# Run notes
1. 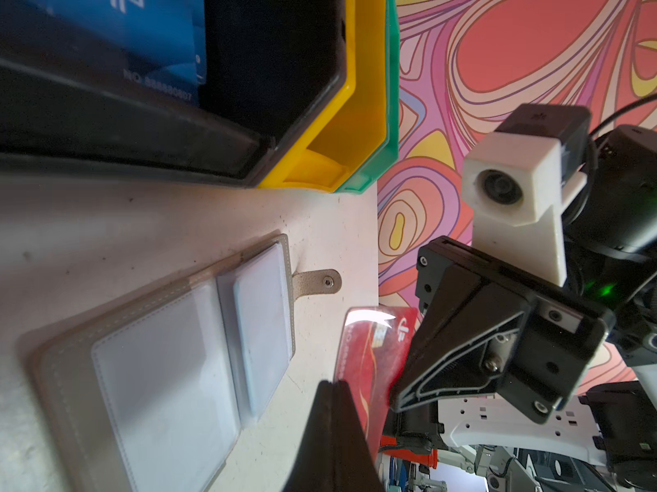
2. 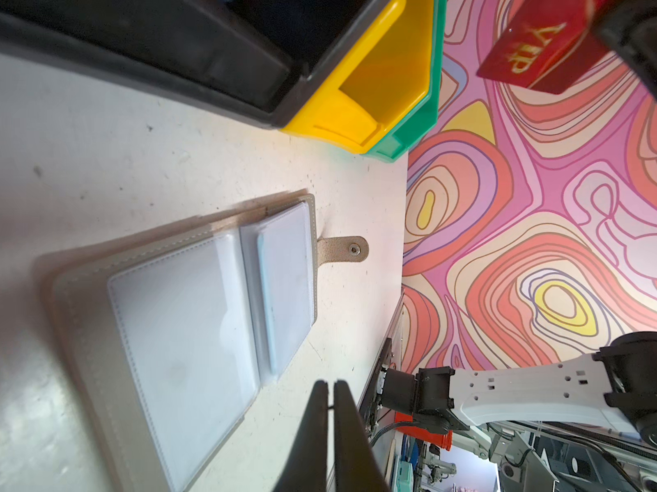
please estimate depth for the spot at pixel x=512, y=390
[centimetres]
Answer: The spot at pixel x=512, y=390 has a depth from the camera of 36.3 cm.
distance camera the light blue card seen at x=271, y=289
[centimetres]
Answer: The light blue card seen at x=271, y=289 is at a depth of 15.9 cm.
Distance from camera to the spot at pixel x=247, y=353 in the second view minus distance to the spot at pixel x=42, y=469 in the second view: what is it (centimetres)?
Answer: Compared with the spot at pixel x=42, y=469 in the second view, the spot at pixel x=247, y=353 in the second view is farther from the lens by 6.8 cm.
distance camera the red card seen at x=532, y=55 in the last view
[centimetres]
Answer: The depth of the red card seen at x=532, y=55 in the last view is 15.1 cm.
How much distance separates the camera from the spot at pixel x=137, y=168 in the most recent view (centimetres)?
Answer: The spot at pixel x=137, y=168 in the most recent view appears at a camera distance of 9.6 cm.
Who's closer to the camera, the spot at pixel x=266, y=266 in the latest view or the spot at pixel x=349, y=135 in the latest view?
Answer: Of the spot at pixel x=266, y=266 in the latest view and the spot at pixel x=349, y=135 in the latest view, nearest the camera position is the spot at pixel x=266, y=266 in the latest view.
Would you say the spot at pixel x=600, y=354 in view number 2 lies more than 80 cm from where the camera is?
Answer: no
